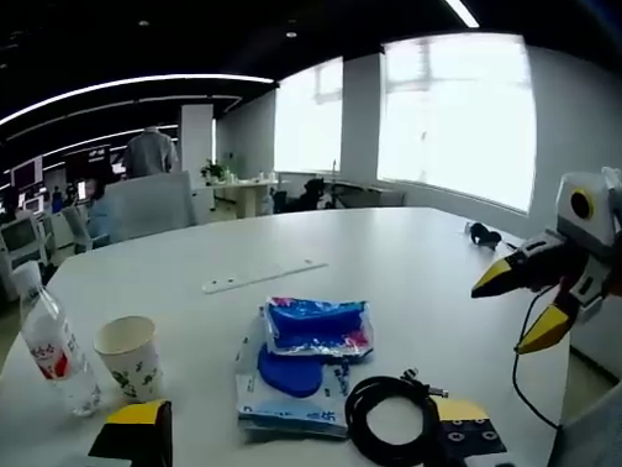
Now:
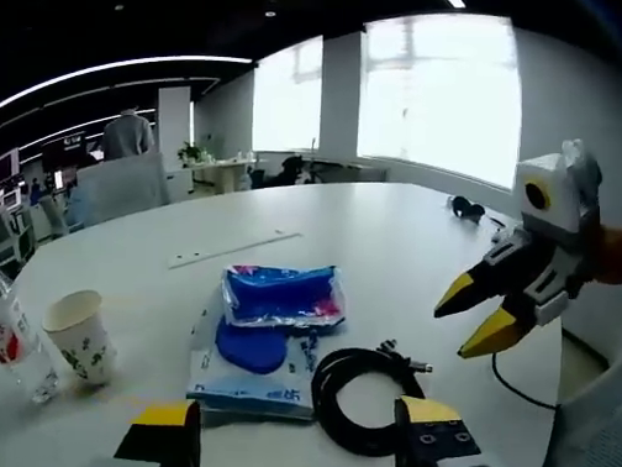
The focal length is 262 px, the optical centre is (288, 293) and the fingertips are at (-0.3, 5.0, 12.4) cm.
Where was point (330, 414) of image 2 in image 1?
[361, 432]
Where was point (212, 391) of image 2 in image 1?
[260, 412]
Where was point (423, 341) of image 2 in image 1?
[441, 368]
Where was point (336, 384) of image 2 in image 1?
[366, 407]
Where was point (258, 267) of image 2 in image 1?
[295, 299]
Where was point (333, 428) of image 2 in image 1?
[364, 444]
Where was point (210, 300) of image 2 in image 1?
[250, 329]
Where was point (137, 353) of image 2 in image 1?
[182, 375]
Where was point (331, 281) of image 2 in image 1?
[361, 315]
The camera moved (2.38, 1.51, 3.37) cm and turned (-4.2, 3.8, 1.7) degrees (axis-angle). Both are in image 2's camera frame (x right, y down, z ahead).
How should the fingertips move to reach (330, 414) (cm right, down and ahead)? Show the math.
In image 1: (361, 432)
Lens distortion: too large to triangulate
Depth by eye ~ 19.0 cm
Right of the camera ~ 3.3 cm
Down from the camera ~ 9.6 cm
From the fingertips = (right, down, depth) - fingertips = (3.3, 9.6, 19.0) - (-0.3, 5.0, 12.4) = (3.6, 4.6, 6.6) cm
Between the fingers? no
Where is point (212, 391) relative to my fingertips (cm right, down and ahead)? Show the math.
In image 1: (260, 412)
Lens distortion: too large to triangulate
Depth by eye ~ 19.3 cm
Right of the camera ~ -6.1 cm
Down from the camera ~ 7.8 cm
From the fingertips = (right, down, depth) - fingertips = (-6.1, 7.8, 19.3) - (-0.3, 5.0, 12.4) = (-5.8, 2.8, 6.9) cm
Between the fingers? no
